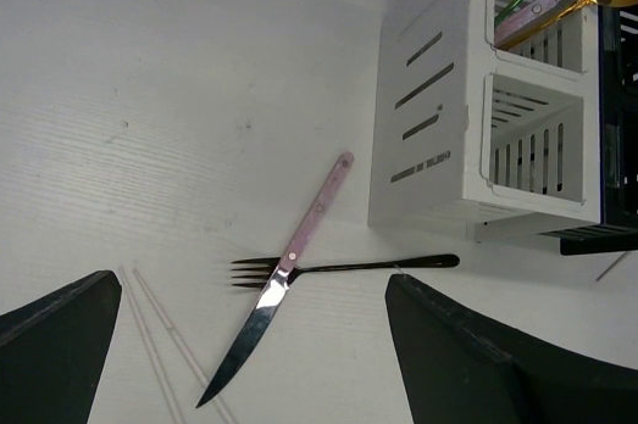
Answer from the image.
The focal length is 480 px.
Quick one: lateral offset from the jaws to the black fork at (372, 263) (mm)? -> Best guess: 90 millimeters right.
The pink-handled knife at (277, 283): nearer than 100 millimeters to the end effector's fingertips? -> no
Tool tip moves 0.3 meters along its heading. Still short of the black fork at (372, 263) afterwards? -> no
